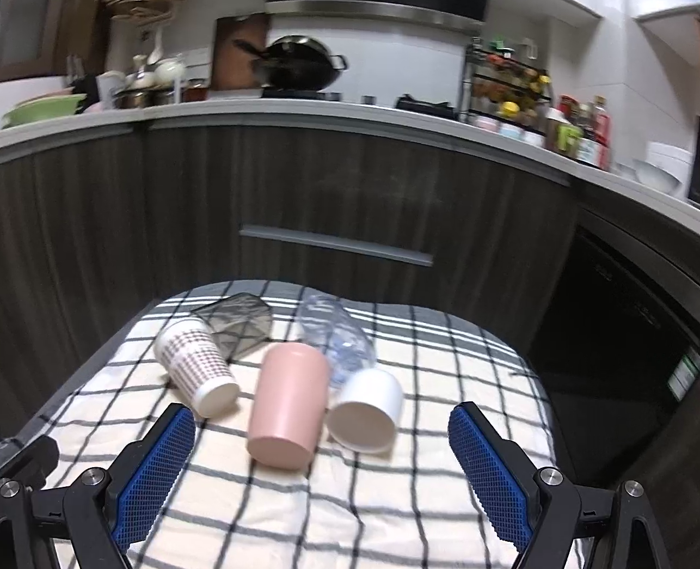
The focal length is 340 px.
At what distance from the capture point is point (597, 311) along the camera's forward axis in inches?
25.55

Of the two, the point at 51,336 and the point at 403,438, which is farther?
the point at 51,336

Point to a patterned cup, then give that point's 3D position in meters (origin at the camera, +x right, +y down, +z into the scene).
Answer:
(196, 366), at (-0.147, 0.078, 0.293)

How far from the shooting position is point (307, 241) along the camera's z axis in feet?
3.218

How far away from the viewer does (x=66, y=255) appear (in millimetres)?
669

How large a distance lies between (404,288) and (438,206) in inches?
10.59

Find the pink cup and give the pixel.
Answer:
(287,407)

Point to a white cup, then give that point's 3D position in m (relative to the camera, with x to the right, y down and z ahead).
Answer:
[366, 409], at (0.015, 0.107, 0.274)

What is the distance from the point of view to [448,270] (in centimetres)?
96.1

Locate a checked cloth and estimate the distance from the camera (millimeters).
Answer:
(317,537), 208 millimeters

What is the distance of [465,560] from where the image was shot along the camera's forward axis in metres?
0.195

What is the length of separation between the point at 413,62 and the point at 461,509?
1.477 m

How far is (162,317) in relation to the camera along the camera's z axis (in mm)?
440

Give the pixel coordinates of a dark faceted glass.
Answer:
(235,328)

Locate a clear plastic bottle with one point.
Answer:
(336, 337)

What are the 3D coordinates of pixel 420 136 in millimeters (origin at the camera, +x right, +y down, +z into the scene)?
(189, -388, 809)

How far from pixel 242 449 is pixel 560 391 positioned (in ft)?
2.742

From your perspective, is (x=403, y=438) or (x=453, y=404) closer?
(x=403, y=438)

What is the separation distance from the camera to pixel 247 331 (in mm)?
399

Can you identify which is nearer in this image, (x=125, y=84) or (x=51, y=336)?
(x=51, y=336)

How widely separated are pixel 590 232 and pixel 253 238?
978 millimetres

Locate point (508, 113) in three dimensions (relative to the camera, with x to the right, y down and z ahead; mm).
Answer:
(580, -626, 1007)

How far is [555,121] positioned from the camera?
0.938 metres
